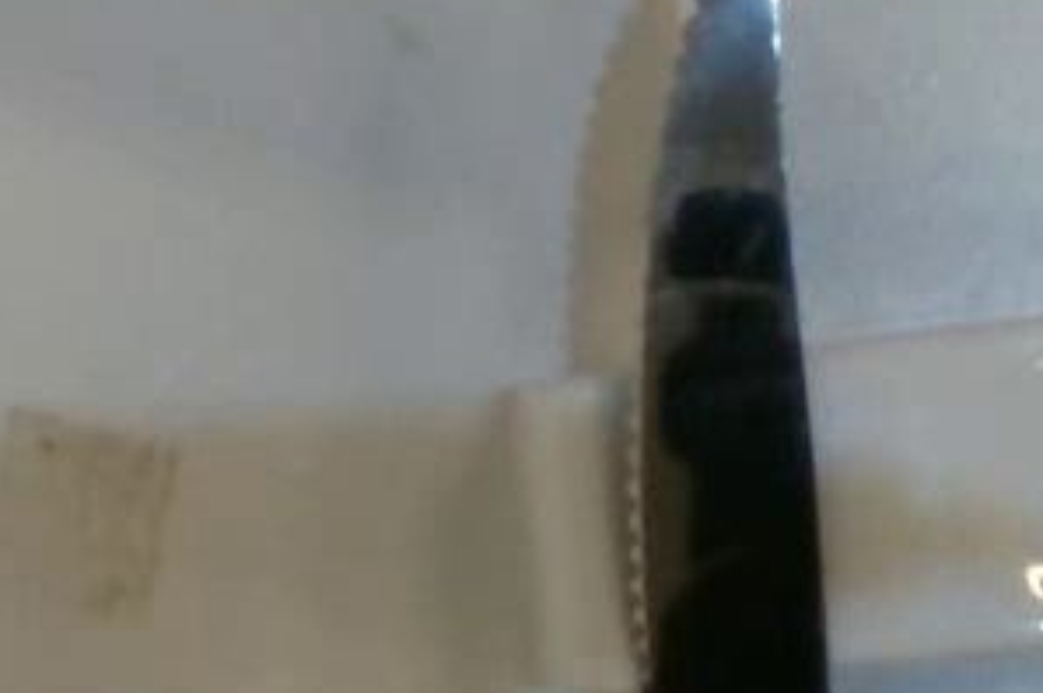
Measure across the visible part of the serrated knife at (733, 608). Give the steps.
Physical size ≈ 1.7 cm
Edge pixels: (633, 614), (822, 603)
Size in the image = √((822 - 633)² + (614 - 603)²) = 189 px
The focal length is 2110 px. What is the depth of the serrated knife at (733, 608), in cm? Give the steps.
Depth = focal length × physical size / size in the image = 2110 × 1.7 / 189 = 19.0 cm
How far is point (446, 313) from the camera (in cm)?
21.9
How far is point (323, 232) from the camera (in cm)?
22.0
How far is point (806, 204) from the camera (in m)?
0.213
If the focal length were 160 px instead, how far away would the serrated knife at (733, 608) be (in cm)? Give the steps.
Depth = focal length × physical size / size in the image = 160 × 1.7 / 189 = 1.4 cm
